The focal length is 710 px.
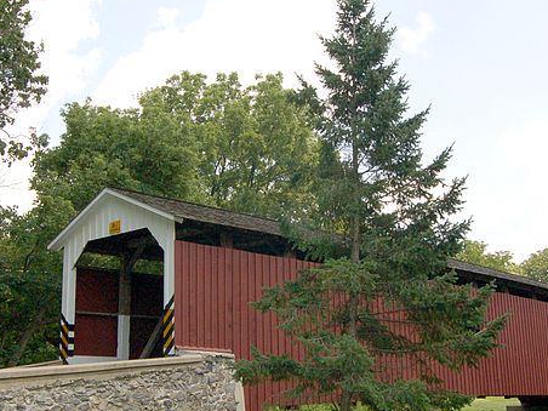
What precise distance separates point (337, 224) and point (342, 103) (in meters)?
1.70

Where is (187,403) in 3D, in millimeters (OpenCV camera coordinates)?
(-1191, 2714, 9630)

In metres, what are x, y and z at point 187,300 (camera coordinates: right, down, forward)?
(-1.30, 1.42, 10.58)

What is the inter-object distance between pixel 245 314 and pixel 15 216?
7849 mm

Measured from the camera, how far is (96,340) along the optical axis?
42.7ft

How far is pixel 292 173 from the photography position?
9868 millimetres

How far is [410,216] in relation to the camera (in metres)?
9.41

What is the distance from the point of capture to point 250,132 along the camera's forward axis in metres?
28.9

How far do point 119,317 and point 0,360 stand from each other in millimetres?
4592

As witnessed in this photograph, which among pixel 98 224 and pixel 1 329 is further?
pixel 1 329

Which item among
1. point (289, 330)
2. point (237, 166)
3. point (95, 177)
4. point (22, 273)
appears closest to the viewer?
point (289, 330)

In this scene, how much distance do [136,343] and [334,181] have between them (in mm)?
6230

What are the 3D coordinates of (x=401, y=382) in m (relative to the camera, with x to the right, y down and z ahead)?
(1.52, 2.11, 8.43)

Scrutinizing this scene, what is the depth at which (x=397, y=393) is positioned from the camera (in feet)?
27.0

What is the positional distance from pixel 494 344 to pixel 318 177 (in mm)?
3084

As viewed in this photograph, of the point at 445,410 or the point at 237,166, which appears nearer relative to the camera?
the point at 445,410

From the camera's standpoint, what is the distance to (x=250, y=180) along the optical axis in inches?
1178

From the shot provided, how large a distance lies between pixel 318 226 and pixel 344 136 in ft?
4.21

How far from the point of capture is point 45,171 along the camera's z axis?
20.8 meters

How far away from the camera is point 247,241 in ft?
41.2

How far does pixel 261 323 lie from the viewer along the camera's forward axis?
37.8 feet

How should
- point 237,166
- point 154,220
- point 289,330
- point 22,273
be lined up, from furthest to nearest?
point 237,166 → point 22,273 → point 154,220 → point 289,330

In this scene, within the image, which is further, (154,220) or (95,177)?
(95,177)
